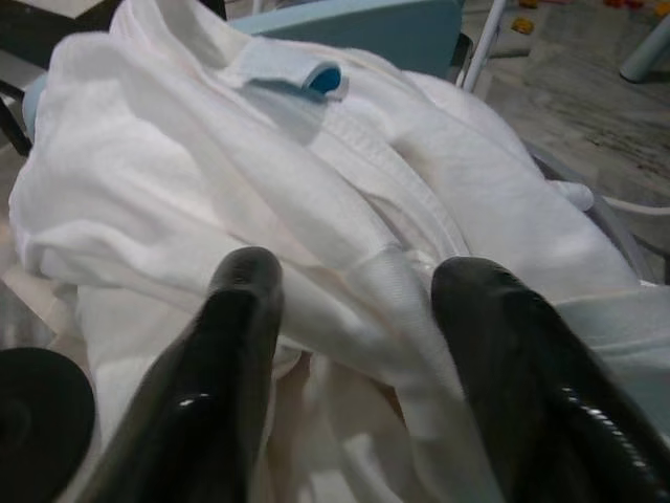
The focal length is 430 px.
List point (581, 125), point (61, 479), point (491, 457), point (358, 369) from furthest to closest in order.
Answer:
1. point (581, 125)
2. point (61, 479)
3. point (358, 369)
4. point (491, 457)

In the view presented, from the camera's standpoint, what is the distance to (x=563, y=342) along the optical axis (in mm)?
65

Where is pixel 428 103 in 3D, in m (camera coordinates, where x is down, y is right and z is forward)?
(-0.054, 0.033, 0.154)

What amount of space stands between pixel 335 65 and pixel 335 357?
10.0 centimetres

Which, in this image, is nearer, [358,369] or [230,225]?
[358,369]

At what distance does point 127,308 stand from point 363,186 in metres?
0.109

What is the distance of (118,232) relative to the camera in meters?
0.164

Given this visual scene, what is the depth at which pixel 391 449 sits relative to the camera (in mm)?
111

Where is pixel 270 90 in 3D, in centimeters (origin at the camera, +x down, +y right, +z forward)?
(-5.6, -2.4, 14.9)

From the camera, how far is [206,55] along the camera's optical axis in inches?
7.12

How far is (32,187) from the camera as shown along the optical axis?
0.697ft

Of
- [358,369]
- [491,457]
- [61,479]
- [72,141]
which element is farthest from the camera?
[61,479]

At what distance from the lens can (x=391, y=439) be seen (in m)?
0.111

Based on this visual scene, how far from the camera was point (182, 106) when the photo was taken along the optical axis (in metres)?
0.153

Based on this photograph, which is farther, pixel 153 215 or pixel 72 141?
pixel 72 141

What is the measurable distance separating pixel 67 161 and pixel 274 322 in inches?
6.38

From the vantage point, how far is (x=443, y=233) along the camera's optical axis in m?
0.119

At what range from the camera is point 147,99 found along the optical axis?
0.170 m

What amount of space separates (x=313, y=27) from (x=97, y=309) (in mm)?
272

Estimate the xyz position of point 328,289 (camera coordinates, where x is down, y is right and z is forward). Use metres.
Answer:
(0.010, -0.003, 0.105)

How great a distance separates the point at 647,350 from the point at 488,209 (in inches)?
2.22

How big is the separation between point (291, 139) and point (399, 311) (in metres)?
0.068

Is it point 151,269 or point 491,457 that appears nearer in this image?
point 491,457
